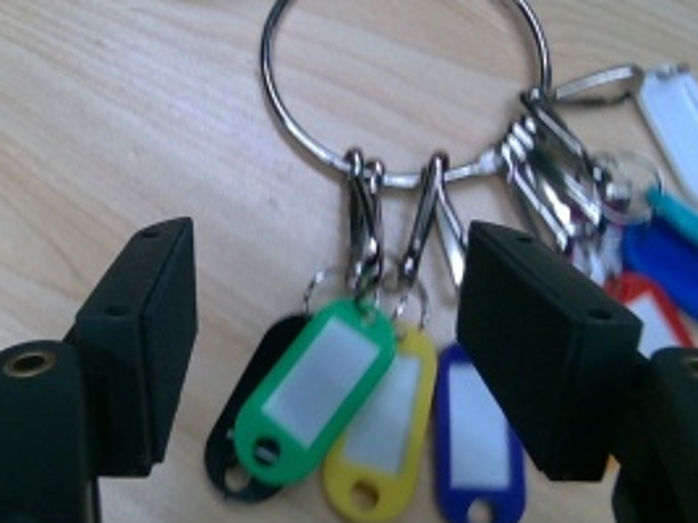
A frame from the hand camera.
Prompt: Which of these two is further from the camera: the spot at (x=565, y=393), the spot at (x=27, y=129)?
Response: The spot at (x=27, y=129).

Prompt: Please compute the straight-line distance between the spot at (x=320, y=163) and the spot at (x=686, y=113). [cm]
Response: 11.3 centimetres.

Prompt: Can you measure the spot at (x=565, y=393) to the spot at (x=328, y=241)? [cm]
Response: 8.5 centimetres.

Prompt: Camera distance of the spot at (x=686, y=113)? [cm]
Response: 18.3 centimetres.

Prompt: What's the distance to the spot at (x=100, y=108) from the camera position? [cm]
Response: 15.2 centimetres.

